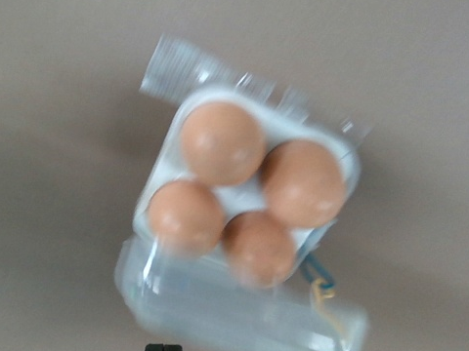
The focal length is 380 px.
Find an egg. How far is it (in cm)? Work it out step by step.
Location: (224, 144)
Opposite edges: (181, 143), (265, 143)
Size in the image = 265 - 181 = 84 px
True size ≈ 4.0 cm
Distance from the camera = focal length · true size / size in the image = 380 · 4.0 / 84 = 18.1 cm
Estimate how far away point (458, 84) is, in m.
0.20
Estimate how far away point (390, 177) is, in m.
0.23
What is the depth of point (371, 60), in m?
0.20
